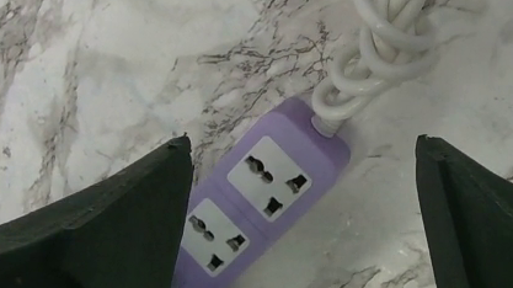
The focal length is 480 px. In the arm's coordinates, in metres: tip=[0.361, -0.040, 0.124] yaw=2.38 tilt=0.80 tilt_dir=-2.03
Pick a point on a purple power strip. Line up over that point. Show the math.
Purple power strip: at (322, 158)
Spot straight below the gripper: (378, 102)
Error right in the picture ≈ -0.025 m
Error up in the picture ≈ -0.027 m
Picture right, in the arm's axes = (cos(yaw), sin(yaw)) = (cos(2.38), sin(2.38)) = (-0.724, 0.690)
Picture up, in the arm's axes = (-sin(yaw), cos(yaw)) = (-0.690, -0.724)
Move = error right * picture right + error up * picture up = -0.025 * (-0.724, 0.690) + (-0.027) * (-0.690, -0.724) = (0.037, 0.002) m
Goal = tip + move = (0.361, -0.040) + (0.037, 0.002) = (0.398, -0.038) m
Distance to move = sqrt(0.037^2 + 0.002^2) = 0.037 m
Already lined up (within 0.02 m)? 0.037 >= 0.02, so no
